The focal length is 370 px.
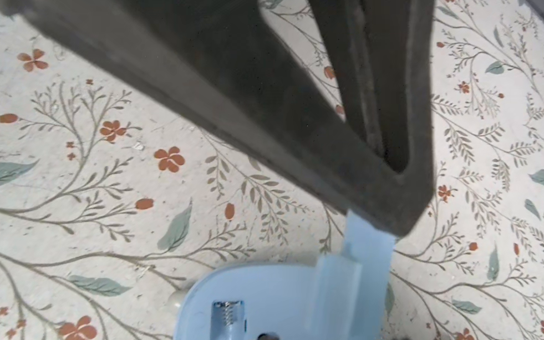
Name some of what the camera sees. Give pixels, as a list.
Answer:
- blue cover (370, 249)

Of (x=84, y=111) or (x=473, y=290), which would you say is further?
(x=473, y=290)

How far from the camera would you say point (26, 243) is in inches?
8.60

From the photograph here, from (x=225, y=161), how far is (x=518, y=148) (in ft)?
0.96

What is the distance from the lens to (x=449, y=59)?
0.35m

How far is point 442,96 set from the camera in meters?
0.33

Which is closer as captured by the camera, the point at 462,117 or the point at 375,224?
the point at 375,224

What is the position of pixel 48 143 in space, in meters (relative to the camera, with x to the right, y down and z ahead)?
(-0.121, -0.015, 0.234)

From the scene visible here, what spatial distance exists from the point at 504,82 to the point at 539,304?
0.21 meters

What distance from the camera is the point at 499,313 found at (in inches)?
11.14

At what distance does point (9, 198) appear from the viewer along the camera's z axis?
0.729 ft

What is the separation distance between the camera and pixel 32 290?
21.3cm

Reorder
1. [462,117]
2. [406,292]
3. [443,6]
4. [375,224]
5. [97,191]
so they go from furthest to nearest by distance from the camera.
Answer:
[443,6]
[462,117]
[406,292]
[97,191]
[375,224]

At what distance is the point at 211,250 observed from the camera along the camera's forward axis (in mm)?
240

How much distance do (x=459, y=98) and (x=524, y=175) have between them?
9.7 centimetres

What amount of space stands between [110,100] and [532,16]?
482mm

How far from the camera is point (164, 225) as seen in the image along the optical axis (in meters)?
0.24

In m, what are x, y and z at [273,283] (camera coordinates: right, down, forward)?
(0.002, 0.056, 0.206)
